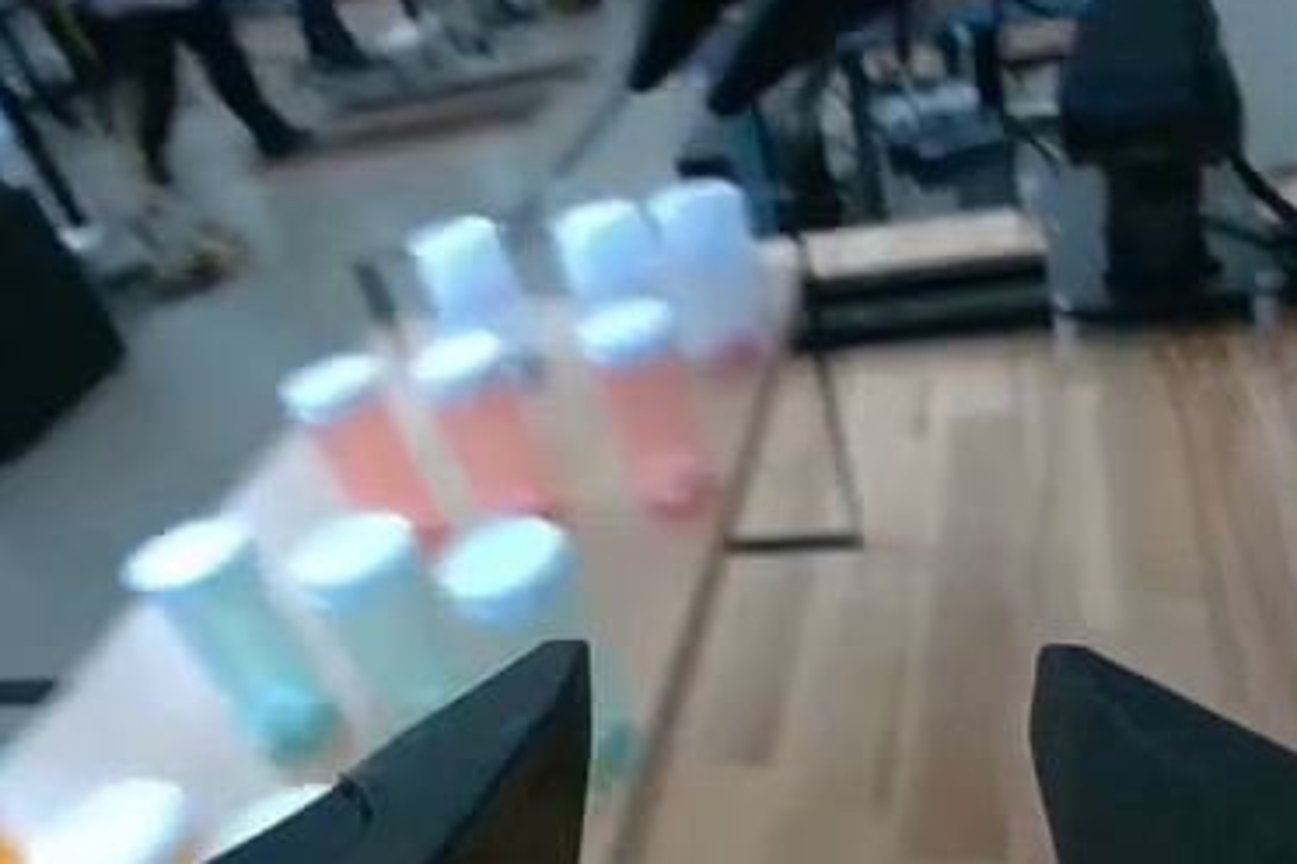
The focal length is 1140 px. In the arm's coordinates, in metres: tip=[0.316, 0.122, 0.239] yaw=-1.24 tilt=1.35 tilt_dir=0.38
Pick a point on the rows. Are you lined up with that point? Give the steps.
Rows: pixel (484, 404)
Where the gripper would land if lowered straight down: below the picture
Error right in the picture ≈ -0.100 m
Error up in the picture ≈ 0.214 m
Picture right, in the arm's axes = (cos(yaw), sin(yaw)) = (cos(-1.24), sin(-1.24)) = (0.325, -0.946)
Picture up, in the arm's axes = (-sin(yaw), cos(yaw)) = (0.946, 0.325)
Move = error right × picture right + error up × picture up = -0.100 × (0.325, -0.946) + 0.214 × (0.946, 0.325) = (0.170, 0.164) m
Target = tip + move = (0.316, 0.122) + (0.170, 0.164) = (0.486, 0.286) m
Length of the move = √(0.170² + 0.164²) = 0.236 m
Lined up (within 0.02 m)? 0.236 ≥ 0.02, so no
